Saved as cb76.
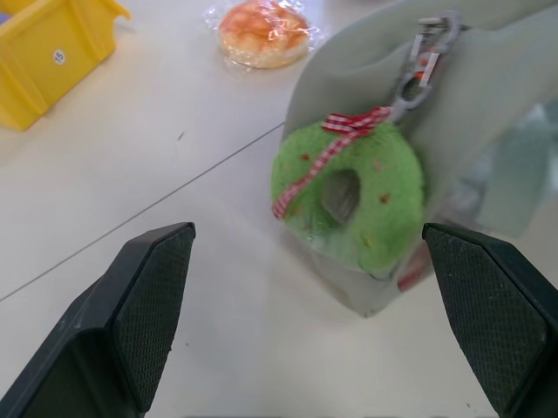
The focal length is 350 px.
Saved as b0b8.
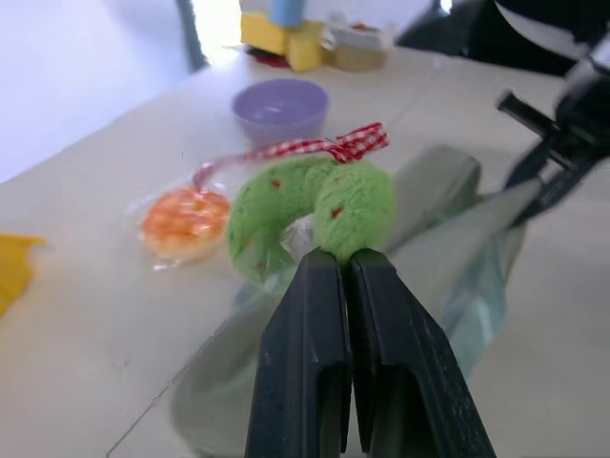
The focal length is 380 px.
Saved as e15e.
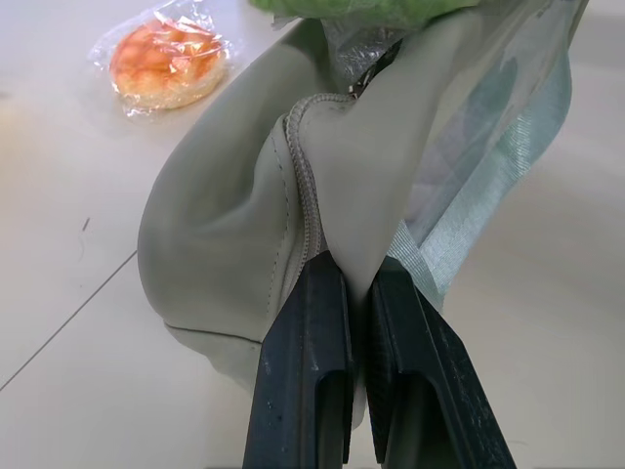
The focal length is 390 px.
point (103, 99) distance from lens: 33.1cm.
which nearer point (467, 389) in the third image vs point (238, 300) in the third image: Point (467, 389) in the third image.
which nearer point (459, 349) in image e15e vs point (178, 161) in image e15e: Point (459, 349) in image e15e.
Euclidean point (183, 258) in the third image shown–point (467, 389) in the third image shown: 7.6cm.
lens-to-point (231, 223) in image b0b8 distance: 12.2cm.
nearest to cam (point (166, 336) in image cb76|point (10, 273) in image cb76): Point (166, 336) in image cb76.
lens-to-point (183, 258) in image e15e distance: 10.4cm.
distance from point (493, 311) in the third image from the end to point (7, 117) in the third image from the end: 36.9cm.
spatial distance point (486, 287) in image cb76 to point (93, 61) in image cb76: 40.1cm.
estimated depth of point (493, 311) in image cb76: 7.1cm.
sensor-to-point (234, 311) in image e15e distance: 11.4cm.
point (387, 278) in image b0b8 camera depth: 7.8cm.
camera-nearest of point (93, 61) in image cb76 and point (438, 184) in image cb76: Point (438, 184) in image cb76.
